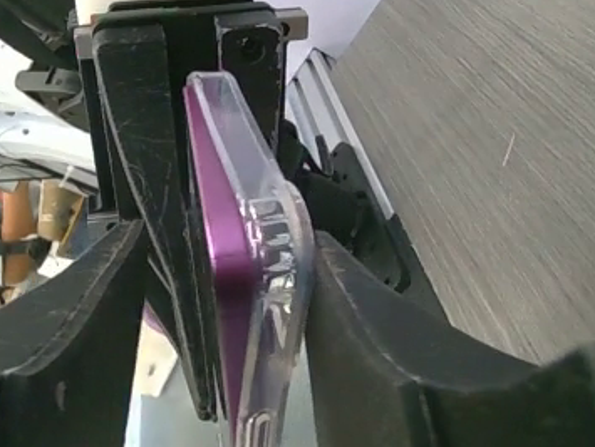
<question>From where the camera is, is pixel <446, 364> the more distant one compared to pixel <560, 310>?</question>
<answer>No</answer>
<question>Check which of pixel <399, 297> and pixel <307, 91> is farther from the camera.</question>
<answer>Pixel <307, 91></answer>
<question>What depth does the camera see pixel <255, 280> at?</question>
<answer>Around 11.7 centimetres</answer>
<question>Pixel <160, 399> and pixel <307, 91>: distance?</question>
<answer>Around 41.4 centimetres</answer>
